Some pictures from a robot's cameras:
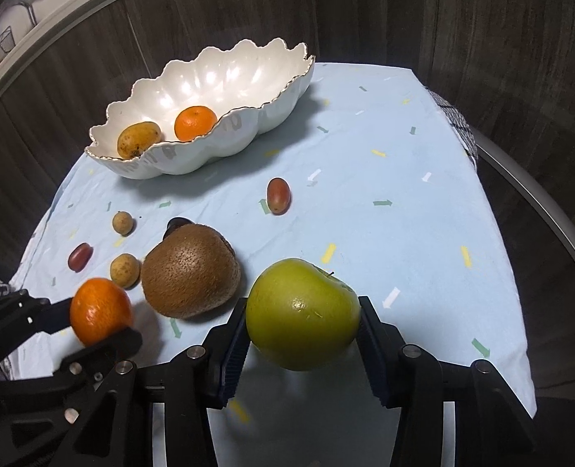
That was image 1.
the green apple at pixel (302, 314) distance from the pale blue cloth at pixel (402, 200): 133 millimetres
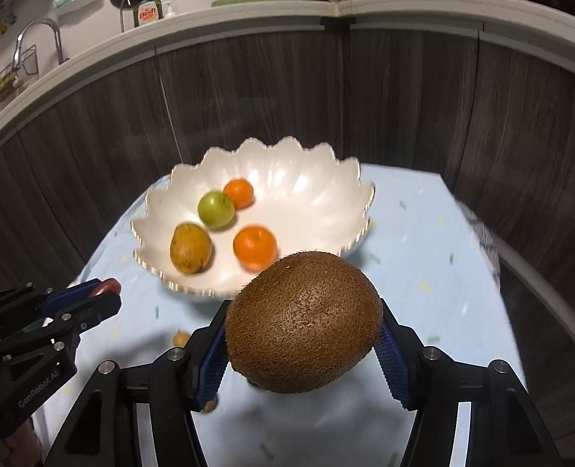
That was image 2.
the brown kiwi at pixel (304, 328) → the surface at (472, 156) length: 423 millimetres
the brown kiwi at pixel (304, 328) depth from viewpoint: 73 millimetres
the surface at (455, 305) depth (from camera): 206 millimetres
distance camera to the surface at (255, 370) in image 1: 128 millimetres
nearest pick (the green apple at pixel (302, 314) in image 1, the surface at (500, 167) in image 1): the green apple at pixel (302, 314) in image 1
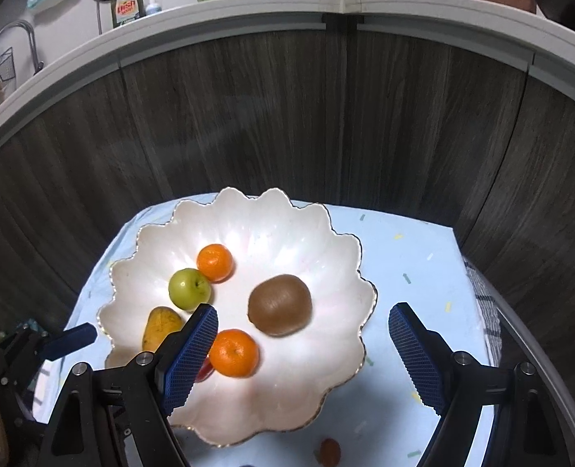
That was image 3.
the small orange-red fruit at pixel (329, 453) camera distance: 156 millimetres
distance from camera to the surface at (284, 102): 475 millimetres
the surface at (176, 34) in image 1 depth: 402 millimetres
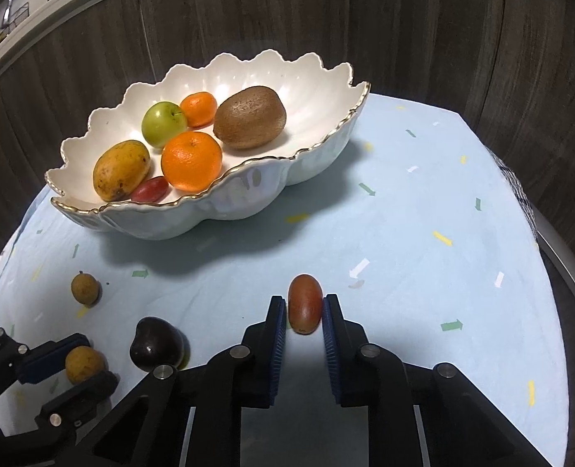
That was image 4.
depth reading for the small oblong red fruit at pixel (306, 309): 114 millimetres
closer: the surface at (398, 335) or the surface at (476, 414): the surface at (476, 414)
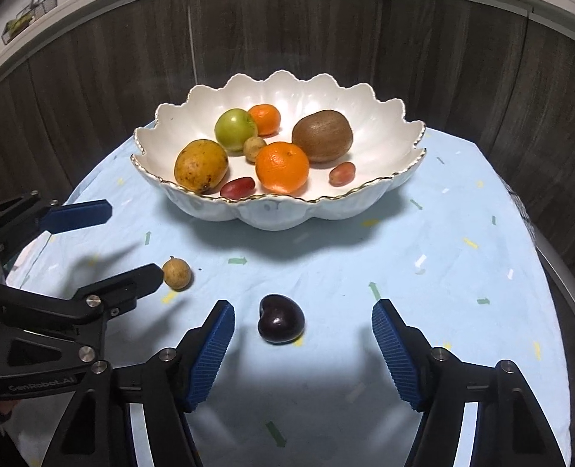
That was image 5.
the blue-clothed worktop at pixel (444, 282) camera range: 162 millimetres
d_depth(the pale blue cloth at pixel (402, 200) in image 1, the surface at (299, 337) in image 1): 91 millimetres
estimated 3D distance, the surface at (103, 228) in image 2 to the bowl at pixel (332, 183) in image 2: 594 millimetres
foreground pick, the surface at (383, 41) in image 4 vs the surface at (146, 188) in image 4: the surface at (146, 188) in image 4
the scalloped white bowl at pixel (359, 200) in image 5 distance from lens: 152 millimetres
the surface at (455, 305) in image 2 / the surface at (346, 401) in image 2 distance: 141 millimetres
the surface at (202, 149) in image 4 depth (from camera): 163 millimetres
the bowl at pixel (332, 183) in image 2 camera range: 331 millimetres
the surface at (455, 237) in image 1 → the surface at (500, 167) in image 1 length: 258 millimetres
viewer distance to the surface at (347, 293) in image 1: 93 millimetres
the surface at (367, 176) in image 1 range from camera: 195 millimetres
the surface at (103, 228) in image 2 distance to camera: 549 millimetres
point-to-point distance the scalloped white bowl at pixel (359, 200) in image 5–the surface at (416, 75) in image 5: 474 millimetres
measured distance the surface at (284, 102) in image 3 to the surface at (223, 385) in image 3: 496 millimetres
